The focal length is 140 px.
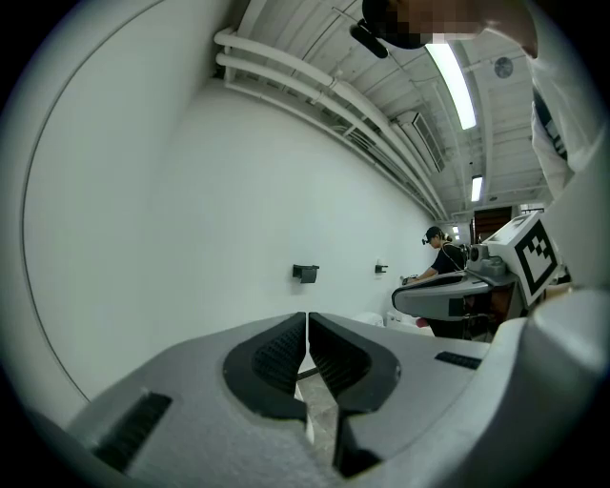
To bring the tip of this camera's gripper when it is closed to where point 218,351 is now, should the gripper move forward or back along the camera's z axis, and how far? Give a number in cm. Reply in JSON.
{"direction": "back", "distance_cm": 5.9}

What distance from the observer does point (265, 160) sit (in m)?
0.98

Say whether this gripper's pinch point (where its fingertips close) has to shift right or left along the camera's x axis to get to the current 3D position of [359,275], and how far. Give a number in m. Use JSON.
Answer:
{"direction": "right", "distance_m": 0.585}

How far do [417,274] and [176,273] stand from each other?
3.63 meters

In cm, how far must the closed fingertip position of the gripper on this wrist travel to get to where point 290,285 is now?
97.6

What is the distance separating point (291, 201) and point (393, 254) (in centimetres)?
168.1

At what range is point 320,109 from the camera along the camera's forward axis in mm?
1296

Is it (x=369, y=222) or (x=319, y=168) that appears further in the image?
(x=369, y=222)

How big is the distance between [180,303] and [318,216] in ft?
3.83

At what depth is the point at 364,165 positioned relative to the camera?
5.416 ft

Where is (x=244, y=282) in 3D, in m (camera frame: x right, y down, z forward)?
(-0.386, 0.258, 0.871)

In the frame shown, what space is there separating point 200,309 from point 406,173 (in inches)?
111.45

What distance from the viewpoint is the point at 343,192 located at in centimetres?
139.5

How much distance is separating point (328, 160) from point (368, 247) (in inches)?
40.66

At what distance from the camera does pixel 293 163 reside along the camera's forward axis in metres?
1.10

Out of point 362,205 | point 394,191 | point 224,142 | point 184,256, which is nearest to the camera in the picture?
point 184,256

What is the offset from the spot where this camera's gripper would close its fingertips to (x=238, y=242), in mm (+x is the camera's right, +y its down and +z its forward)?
(-425, -54, 758)

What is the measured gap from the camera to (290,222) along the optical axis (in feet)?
3.50

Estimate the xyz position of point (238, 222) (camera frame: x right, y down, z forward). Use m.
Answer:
(-0.420, -0.129, 0.871)

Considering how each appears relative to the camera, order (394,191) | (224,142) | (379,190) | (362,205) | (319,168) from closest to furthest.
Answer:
(224,142), (319,168), (362,205), (379,190), (394,191)

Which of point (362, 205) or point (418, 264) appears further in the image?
point (418, 264)

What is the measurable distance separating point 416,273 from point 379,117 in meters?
2.81

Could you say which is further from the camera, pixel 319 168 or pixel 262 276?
pixel 319 168

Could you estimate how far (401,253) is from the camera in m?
2.06

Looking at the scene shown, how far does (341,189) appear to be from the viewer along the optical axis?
138.4cm

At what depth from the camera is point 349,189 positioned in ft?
4.74

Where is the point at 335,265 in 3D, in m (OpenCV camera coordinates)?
(0.288, 0.208, 1.284)
